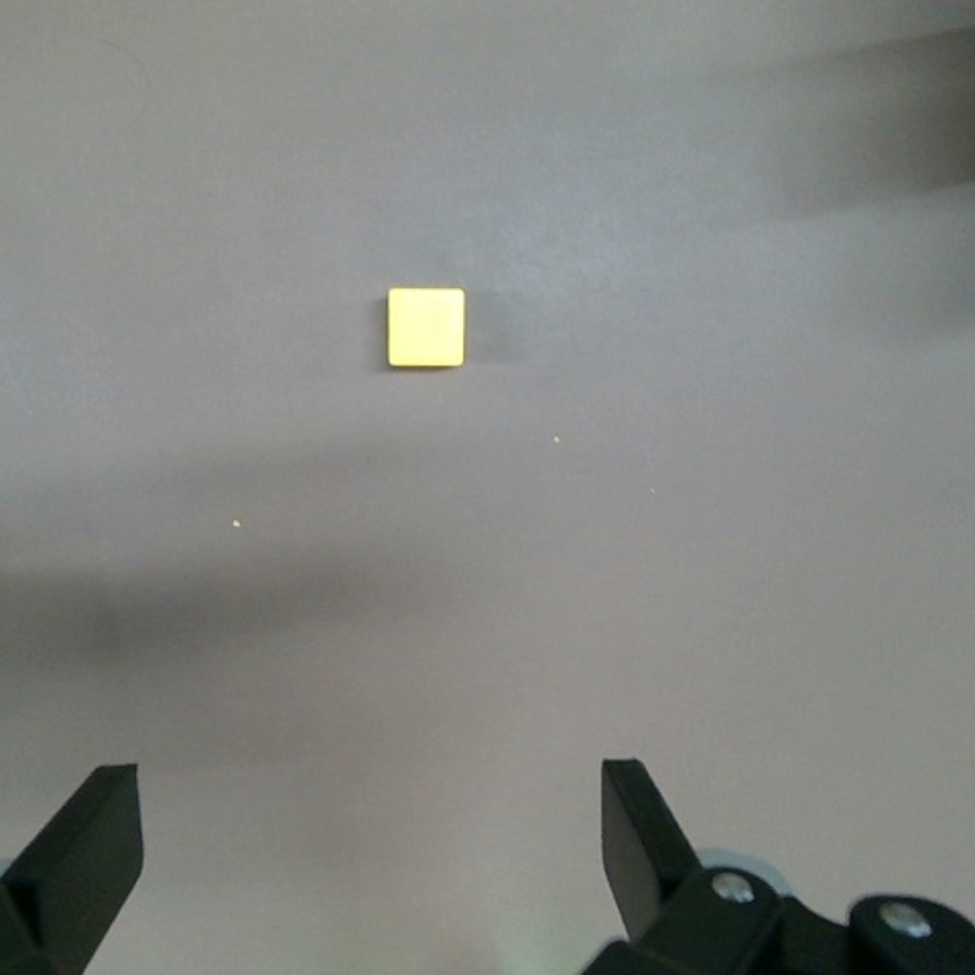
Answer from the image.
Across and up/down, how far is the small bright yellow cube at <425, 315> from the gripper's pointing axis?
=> You'd move 16 mm right and 133 mm up.
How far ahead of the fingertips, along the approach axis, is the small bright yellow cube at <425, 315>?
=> I'd say 372 mm.
